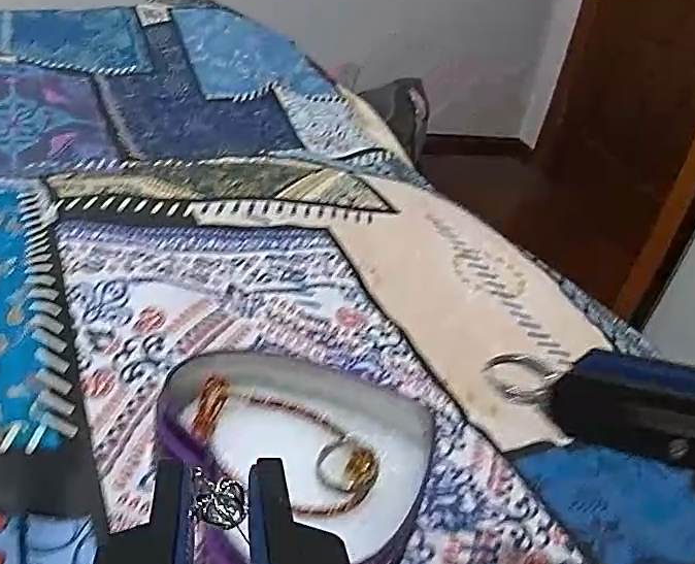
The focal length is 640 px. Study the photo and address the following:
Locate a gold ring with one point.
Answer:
[353, 471]

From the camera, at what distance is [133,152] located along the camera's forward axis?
0.546 meters

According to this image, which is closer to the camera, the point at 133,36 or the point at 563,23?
the point at 133,36

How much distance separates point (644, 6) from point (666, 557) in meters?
2.011

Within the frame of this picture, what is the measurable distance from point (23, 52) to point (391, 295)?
1.949ft

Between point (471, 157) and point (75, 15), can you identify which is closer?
point (75, 15)

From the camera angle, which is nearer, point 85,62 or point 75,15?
point 85,62

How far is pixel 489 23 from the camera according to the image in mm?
1980

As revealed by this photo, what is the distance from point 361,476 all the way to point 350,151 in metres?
0.520

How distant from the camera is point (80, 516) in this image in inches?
7.86

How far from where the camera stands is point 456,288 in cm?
40.3

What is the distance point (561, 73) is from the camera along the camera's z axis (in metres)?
2.146

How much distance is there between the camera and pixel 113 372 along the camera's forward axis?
25.2cm

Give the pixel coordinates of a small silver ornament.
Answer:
[221, 504]

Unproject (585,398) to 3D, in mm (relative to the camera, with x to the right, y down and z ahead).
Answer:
(61, 28, 150)

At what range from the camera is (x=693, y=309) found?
121.3 cm

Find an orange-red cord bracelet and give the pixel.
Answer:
(213, 401)

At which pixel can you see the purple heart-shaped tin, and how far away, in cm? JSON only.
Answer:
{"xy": [394, 545], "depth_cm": 18.6}

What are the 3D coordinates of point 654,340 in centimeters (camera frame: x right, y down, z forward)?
(70.1, 12.0, 131.2)

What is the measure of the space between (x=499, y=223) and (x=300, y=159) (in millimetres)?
1451

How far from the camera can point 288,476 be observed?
0.206m
